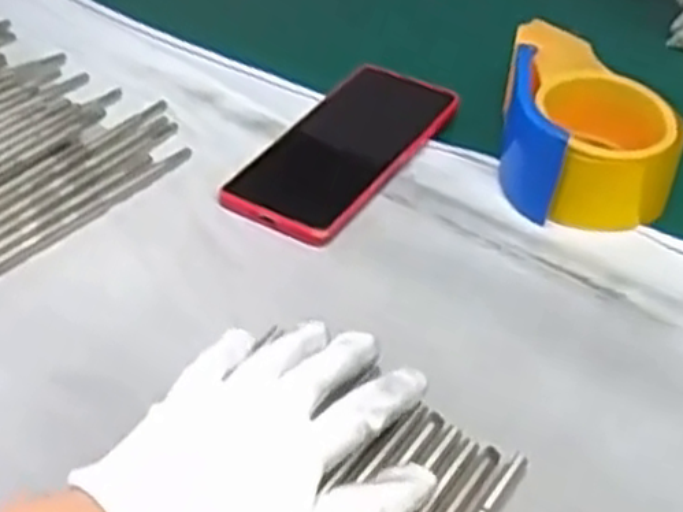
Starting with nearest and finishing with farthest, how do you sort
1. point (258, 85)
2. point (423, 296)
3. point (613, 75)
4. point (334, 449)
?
point (334, 449) < point (423, 296) < point (613, 75) < point (258, 85)

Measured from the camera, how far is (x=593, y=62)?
57.0 cm

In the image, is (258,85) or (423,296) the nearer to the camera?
(423,296)

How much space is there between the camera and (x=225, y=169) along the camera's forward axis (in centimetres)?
57.8

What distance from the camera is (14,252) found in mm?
529

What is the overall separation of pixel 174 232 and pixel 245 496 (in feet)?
0.653

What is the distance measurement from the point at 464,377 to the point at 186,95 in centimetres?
29.0

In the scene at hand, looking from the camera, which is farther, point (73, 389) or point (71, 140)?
point (71, 140)

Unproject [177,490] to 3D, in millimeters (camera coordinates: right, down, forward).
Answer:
(-64, 92, 379)

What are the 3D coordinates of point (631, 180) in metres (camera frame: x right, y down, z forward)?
(0.161, -0.042, 0.541)

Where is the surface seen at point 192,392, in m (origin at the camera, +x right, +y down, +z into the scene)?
(-0.066, 0.060, 0.427)

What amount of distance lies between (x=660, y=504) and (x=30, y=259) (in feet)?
1.115

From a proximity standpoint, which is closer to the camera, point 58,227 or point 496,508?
point 496,508

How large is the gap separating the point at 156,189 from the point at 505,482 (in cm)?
27.2

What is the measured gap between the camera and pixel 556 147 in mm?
519

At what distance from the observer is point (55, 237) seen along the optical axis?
53.9 cm

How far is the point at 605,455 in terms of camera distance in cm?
43.7

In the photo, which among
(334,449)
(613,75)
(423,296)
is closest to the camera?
(334,449)

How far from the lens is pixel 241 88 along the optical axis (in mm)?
657

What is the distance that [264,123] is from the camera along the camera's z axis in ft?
2.055

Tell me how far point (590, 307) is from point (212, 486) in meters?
0.222

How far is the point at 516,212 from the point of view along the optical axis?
55.4cm

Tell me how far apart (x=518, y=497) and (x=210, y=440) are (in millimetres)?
134
